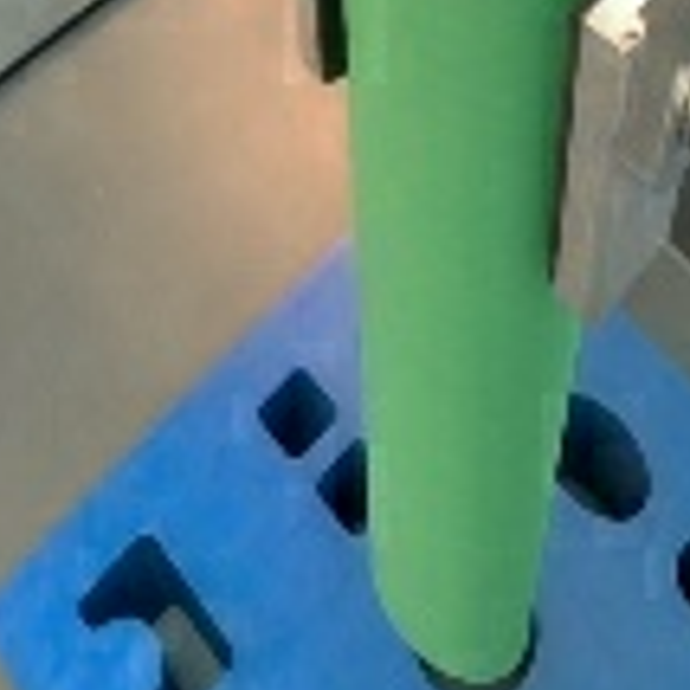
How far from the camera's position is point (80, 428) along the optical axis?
1.436 ft

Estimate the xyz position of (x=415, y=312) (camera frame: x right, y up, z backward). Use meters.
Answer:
(0.011, 0.004, -0.150)

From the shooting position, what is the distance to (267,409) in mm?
383

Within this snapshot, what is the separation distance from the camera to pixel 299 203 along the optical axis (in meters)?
0.48

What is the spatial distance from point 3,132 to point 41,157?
25mm

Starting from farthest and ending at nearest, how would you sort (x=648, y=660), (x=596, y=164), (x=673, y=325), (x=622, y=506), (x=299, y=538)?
(x=673, y=325)
(x=622, y=506)
(x=299, y=538)
(x=648, y=660)
(x=596, y=164)

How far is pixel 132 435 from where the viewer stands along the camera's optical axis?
0.43m

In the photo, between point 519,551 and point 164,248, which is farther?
point 164,248

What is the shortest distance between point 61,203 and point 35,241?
2.0 cm

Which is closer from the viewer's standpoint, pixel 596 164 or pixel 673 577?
pixel 596 164

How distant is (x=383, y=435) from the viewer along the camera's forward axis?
7.14 inches

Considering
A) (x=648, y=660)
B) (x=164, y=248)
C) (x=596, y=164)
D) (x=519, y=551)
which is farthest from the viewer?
(x=164, y=248)

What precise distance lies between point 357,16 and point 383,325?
0.143 ft

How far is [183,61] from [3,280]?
0.410ft

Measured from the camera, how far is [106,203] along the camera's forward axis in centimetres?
48.7

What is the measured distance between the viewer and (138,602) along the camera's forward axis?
37.8 cm

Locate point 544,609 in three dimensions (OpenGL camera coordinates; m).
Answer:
(0.069, -0.068, -0.340)

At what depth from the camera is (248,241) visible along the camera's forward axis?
47.3cm

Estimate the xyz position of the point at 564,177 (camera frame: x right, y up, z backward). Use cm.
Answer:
(2.9, 1.6, -12.9)

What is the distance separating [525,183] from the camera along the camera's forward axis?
128 mm

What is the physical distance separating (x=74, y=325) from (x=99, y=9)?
151 millimetres

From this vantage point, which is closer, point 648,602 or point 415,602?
point 415,602

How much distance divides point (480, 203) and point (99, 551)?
0.26 m
